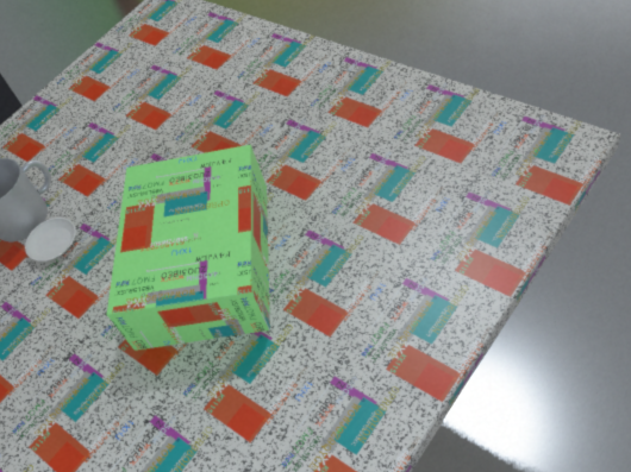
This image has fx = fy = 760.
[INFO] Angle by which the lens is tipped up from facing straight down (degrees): 38°
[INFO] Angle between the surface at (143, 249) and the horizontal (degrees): 0°
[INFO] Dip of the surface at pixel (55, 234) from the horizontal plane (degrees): 1°
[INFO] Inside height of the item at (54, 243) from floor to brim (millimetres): 10 millimeters
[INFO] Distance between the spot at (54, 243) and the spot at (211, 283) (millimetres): 344 millimeters
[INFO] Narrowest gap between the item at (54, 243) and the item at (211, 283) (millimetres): 108 millimeters
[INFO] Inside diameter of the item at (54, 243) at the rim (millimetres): 75 millimeters
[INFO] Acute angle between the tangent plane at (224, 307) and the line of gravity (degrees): 0°
